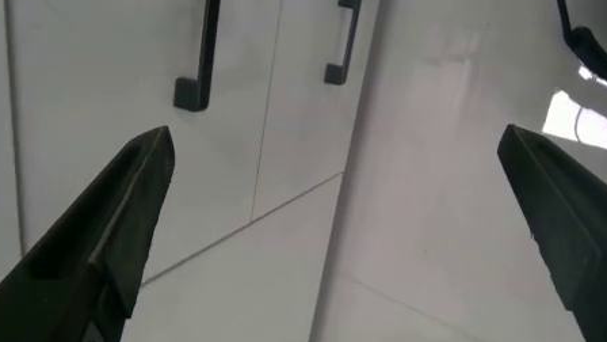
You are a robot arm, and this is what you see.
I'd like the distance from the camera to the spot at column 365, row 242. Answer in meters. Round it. 0.69 meters or so.
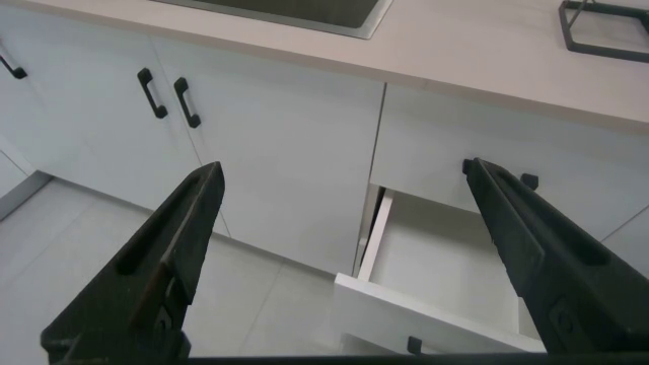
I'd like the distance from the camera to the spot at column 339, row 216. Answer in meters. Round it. 0.68 meters or so.
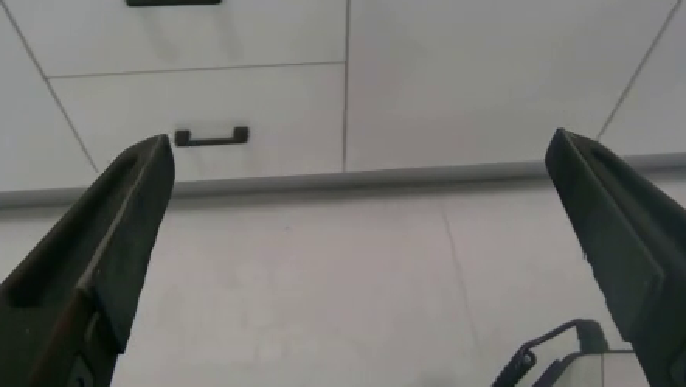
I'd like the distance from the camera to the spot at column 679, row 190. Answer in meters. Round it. 0.87 meters or so.
